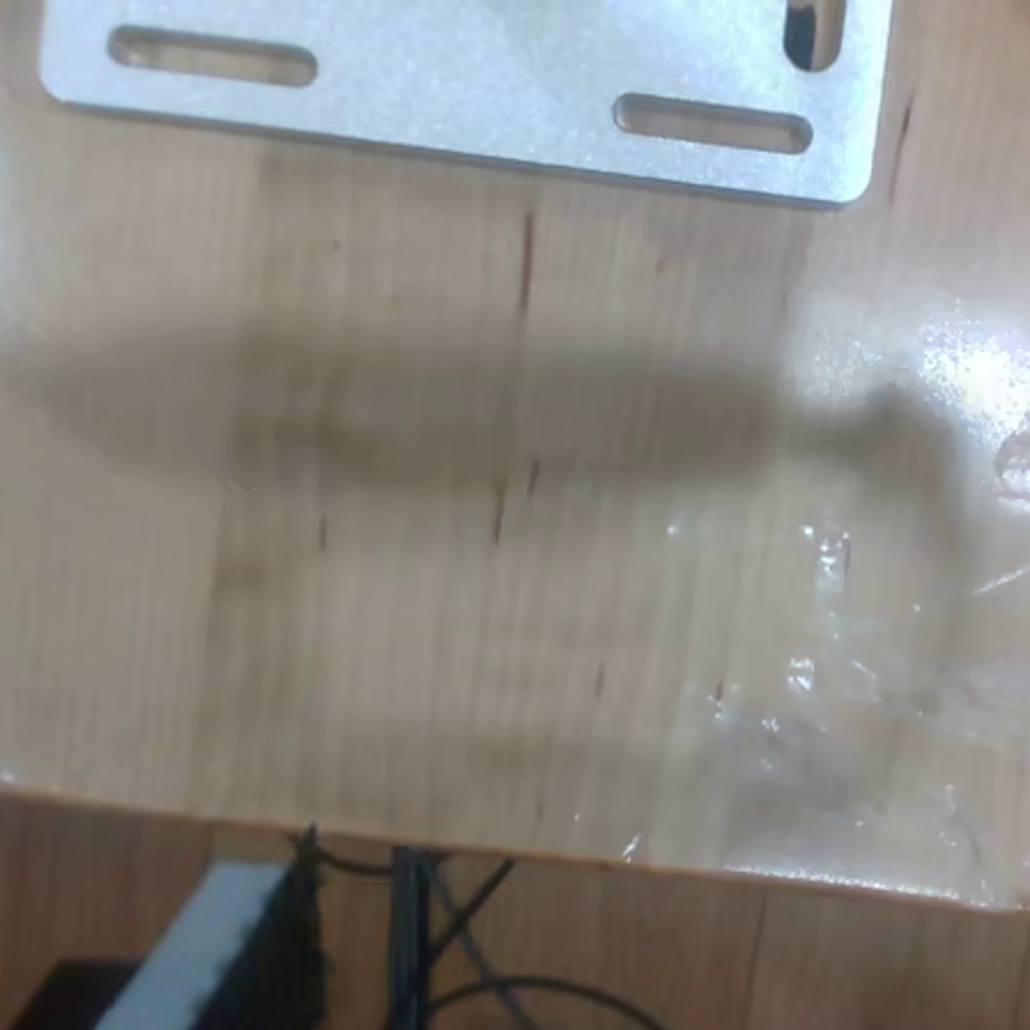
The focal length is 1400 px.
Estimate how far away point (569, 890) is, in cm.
24.1
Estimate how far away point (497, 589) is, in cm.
23.2
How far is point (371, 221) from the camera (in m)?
0.22
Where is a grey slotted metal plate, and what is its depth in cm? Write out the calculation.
Pixel: (481, 79)
Edge pixels: (67, 101), (879, 101)
Apparent size = 879 - 67 = 812 px
Physical size ≈ 12.5 cm
Distance = focal length · physical size / apparent size = 1400 · 12.5 / 812 = 21.6 cm
